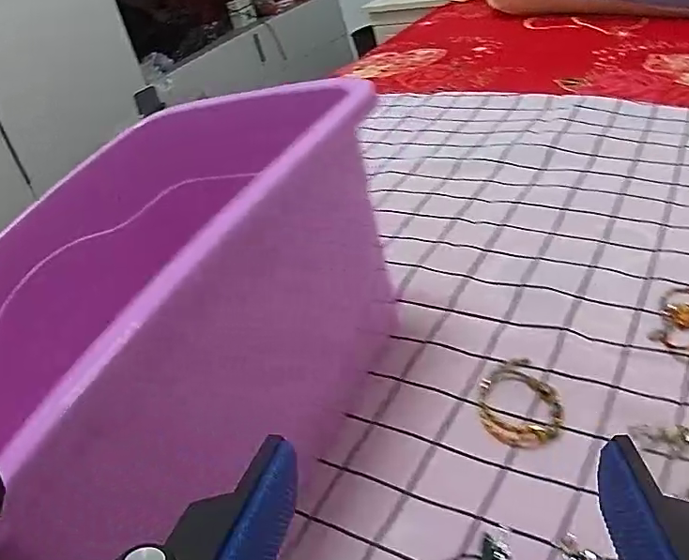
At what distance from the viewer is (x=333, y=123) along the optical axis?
0.304 m

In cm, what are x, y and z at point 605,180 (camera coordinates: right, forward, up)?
(25.6, 52.5, 10.2)

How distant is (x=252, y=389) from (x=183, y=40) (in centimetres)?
203.0

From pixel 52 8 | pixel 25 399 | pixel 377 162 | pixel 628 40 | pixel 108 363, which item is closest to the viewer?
pixel 108 363

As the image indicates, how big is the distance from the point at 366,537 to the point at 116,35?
5.773 ft

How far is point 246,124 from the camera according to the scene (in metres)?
0.426

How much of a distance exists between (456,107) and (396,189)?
228 mm

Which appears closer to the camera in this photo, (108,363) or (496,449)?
(108,363)

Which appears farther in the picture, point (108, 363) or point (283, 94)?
point (283, 94)

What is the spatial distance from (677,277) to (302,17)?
2.158 meters

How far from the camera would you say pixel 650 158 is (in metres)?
0.536

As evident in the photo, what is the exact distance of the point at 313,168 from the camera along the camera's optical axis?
291 millimetres

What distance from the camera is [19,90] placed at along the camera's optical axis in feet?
4.635

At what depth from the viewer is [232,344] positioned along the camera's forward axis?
0.271 m

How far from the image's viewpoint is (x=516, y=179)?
56.7 centimetres

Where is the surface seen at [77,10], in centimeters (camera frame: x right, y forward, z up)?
(-84.1, 148.3, 80.9)

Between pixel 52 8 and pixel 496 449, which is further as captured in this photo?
pixel 52 8

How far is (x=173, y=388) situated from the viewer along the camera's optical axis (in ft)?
0.785

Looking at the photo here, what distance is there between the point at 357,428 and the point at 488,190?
0.299 metres

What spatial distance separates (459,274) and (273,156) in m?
0.178

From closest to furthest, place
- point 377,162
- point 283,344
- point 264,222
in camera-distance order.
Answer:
point 264,222, point 283,344, point 377,162

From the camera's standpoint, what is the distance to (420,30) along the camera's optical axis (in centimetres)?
120.3

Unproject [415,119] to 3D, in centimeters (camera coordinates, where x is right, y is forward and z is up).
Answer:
(9.2, 76.4, 22.0)
